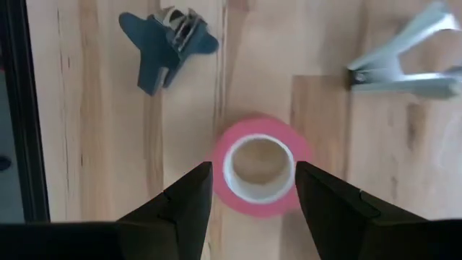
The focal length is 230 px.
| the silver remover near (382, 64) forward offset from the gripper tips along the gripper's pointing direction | 4.6 centimeters |
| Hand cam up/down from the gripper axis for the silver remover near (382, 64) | up |
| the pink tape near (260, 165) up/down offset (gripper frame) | down: 2.6 centimeters |
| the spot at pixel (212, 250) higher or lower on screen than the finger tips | lower |
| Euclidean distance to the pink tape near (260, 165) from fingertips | 5.6 centimeters |
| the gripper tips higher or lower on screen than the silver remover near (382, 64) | lower |
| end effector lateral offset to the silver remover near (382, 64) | right: 7.7 centimeters |
